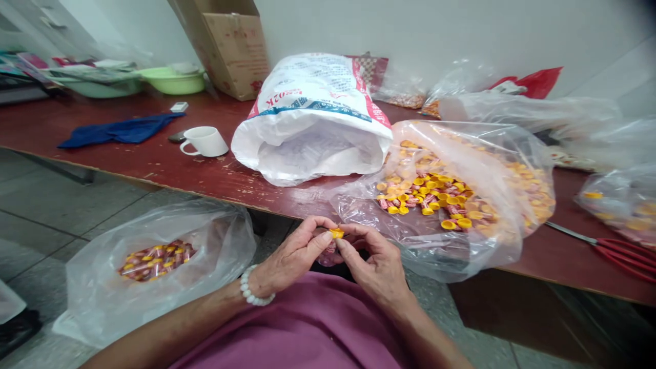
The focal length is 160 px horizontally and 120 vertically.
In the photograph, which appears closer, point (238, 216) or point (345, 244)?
point (345, 244)

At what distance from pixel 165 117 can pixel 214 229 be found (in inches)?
26.79

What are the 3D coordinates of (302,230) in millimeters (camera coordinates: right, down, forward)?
(-23, 81, 211)

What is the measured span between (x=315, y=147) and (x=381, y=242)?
48.2 cm

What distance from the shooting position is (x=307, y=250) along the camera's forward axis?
7.56 inches

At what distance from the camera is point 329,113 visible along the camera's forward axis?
38.8 cm

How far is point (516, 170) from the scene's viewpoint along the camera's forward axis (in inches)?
18.63

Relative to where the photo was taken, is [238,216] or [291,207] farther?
[238,216]

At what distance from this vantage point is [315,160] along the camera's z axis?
1.712ft

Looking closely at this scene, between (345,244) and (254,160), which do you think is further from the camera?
(254,160)

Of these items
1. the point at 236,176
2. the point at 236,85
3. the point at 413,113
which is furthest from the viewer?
the point at 413,113

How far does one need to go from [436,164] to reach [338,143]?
332 millimetres

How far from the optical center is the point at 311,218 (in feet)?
0.752

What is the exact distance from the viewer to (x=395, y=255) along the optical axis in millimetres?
197

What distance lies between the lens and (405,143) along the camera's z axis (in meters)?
0.510

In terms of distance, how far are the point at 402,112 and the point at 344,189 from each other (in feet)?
3.099

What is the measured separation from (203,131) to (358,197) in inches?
20.63

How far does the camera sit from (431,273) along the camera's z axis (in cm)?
30.2

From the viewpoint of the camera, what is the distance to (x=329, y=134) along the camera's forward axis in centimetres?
59.7

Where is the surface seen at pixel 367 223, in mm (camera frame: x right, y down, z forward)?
(105, 115, 359)

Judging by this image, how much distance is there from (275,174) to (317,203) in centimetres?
16.9

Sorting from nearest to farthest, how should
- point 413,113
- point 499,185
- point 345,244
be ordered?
point 345,244 → point 499,185 → point 413,113

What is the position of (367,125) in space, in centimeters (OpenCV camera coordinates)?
(12.4, -20.5, 42.5)
